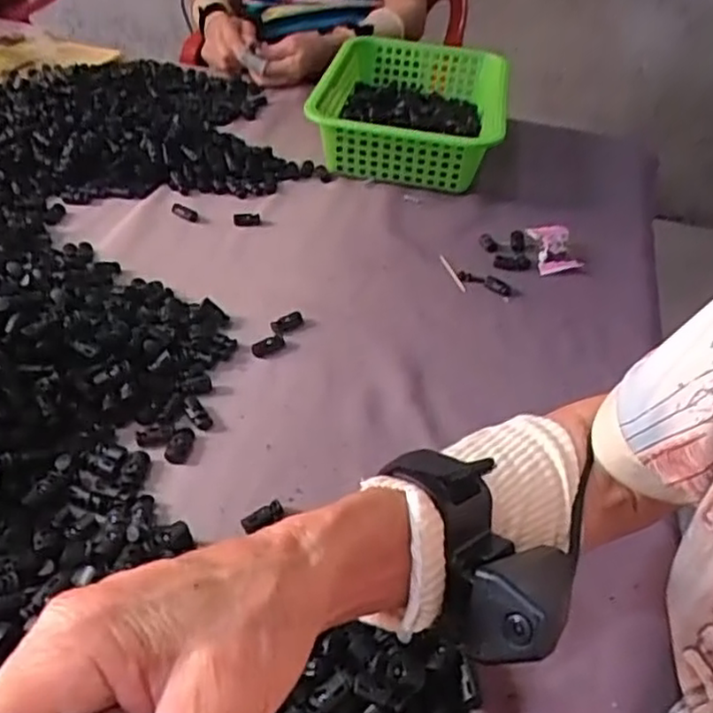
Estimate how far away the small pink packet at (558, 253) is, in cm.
70.9
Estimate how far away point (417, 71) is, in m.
0.840
